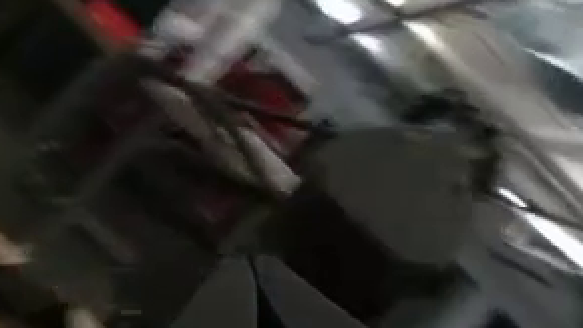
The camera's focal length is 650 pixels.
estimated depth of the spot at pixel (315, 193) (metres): 0.247
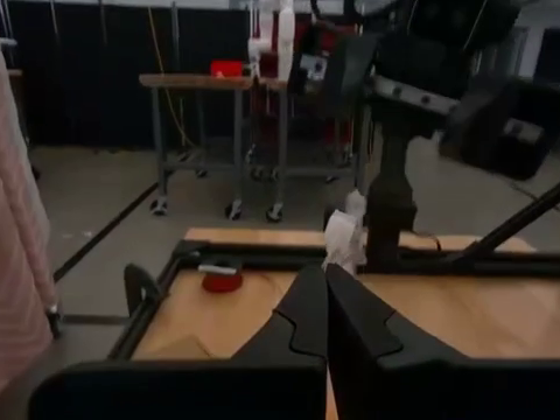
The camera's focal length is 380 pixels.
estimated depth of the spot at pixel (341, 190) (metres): 3.337
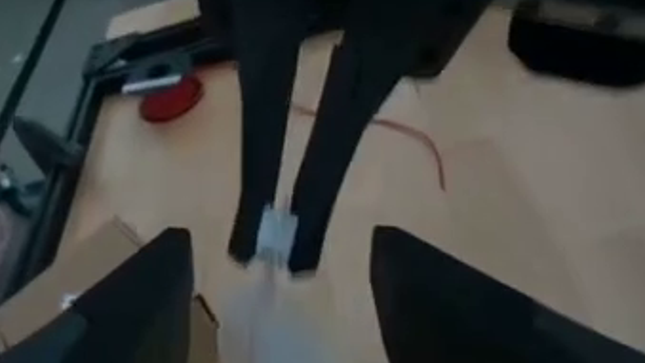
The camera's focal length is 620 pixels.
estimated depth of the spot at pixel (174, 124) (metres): 0.541
